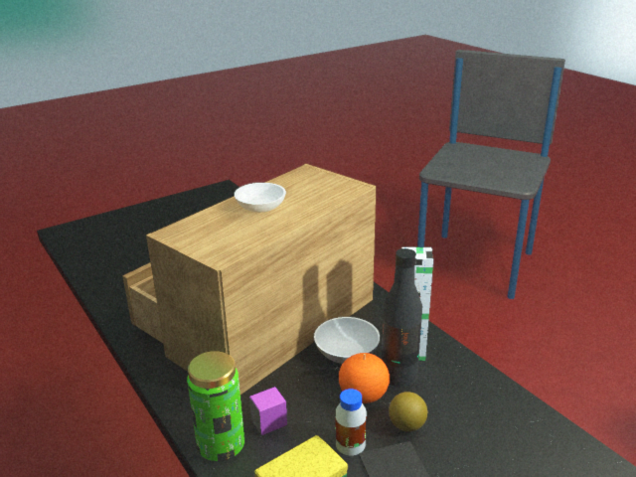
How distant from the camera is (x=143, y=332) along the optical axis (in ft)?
3.935

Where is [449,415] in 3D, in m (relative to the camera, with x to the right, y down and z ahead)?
(0.200, 0.270, 1.002)

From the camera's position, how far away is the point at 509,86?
2624 mm

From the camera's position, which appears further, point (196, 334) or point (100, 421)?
point (100, 421)

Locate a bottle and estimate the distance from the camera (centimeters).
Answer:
(350, 423), 90.8 centimeters

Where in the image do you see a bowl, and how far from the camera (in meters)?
(346, 338), 1.163 meters

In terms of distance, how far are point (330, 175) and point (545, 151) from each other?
1716 mm

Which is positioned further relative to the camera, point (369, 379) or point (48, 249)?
point (48, 249)

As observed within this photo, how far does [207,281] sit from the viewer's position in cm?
95.5

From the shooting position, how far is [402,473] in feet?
2.962

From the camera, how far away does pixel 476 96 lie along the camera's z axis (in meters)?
2.699

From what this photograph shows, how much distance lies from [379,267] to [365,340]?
1.679m

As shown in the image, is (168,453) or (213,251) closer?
(213,251)

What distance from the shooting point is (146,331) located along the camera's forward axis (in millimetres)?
1183

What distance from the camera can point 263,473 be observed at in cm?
88.0

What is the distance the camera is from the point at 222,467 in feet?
3.023

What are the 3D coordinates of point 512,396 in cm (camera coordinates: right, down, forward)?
(30.6, 24.8, 103.8)

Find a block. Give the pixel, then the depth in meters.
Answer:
(268, 410), 0.957 meters

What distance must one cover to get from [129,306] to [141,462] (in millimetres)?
898

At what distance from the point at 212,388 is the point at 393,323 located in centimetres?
29.9
